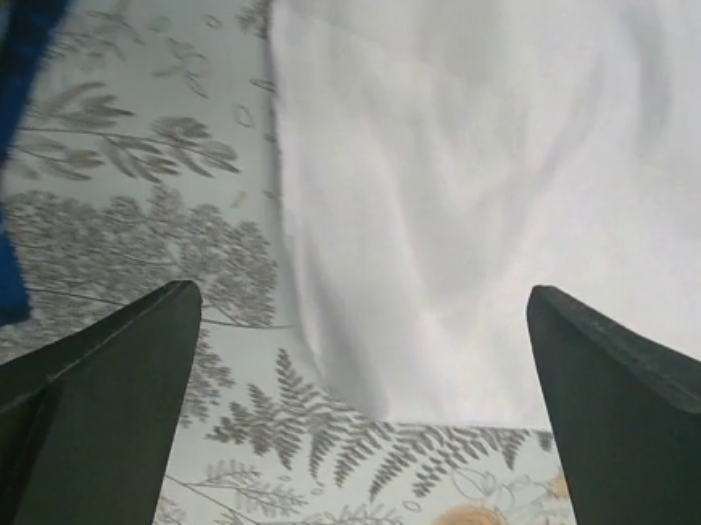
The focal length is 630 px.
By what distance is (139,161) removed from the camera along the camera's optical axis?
0.231 meters

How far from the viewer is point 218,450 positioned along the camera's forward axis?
0.283 m

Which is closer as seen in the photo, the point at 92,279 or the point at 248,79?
the point at 248,79

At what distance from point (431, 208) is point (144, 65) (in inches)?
4.63

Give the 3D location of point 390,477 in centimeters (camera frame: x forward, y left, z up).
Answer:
(29.7, -1.9, -9.9)

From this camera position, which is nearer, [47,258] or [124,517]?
[124,517]

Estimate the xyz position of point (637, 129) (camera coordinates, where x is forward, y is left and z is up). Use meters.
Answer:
(0.240, -0.112, 0.052)

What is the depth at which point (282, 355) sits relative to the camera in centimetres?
26.7

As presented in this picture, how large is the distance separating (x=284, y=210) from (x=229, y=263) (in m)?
0.031

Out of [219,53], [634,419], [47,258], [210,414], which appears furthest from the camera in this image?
[210,414]

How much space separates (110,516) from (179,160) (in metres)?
0.151

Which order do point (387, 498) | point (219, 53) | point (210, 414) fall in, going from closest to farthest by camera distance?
1. point (219, 53)
2. point (210, 414)
3. point (387, 498)

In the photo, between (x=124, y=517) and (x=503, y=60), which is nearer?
(x=124, y=517)

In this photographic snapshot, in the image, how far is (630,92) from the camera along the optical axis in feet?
0.768

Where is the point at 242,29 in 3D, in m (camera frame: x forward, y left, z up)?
(0.215, 0.037, 0.081)

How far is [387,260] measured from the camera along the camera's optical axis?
9.99 inches

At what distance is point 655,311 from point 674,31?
11.8cm

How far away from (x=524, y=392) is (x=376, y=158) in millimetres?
128

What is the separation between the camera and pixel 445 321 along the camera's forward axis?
0.267 m

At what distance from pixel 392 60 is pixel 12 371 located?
17.0 centimetres

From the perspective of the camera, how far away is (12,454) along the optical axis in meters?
0.076

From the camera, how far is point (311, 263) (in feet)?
0.825

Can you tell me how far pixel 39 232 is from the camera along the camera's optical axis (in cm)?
23.8
